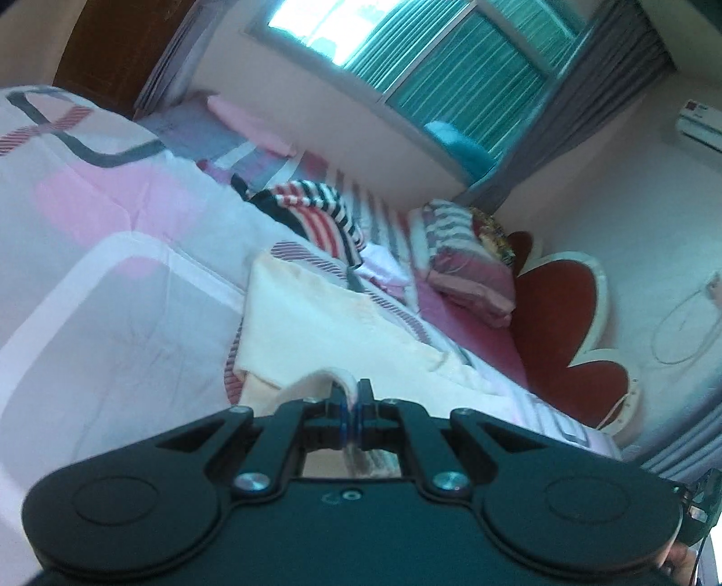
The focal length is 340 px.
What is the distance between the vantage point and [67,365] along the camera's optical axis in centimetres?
14.2

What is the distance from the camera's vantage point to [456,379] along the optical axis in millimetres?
425

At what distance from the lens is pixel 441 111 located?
1703 millimetres

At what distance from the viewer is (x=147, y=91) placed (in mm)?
1246

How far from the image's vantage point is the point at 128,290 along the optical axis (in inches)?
8.03

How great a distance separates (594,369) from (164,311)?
1544mm

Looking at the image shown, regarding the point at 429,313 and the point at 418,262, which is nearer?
the point at 429,313

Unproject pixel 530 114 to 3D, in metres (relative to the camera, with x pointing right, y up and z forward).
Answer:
(1.044, 1.125, 1.538)

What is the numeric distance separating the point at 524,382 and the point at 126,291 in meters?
1.601

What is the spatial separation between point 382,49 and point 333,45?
0.920 ft

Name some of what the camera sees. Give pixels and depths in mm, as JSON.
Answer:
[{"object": "small cream knitted garment", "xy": [334, 324], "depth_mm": 341}, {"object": "red headboard", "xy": [563, 307], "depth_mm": 1458}]

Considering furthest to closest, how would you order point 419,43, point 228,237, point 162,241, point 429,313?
point 419,43 → point 429,313 → point 228,237 → point 162,241

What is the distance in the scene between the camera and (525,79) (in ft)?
5.033

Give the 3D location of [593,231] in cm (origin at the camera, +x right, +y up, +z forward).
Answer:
(138.4, 43.0, 154.2)

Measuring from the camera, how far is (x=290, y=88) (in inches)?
58.81

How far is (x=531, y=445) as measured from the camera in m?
0.076

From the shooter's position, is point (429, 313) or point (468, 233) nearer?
point (429, 313)

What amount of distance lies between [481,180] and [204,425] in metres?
2.093
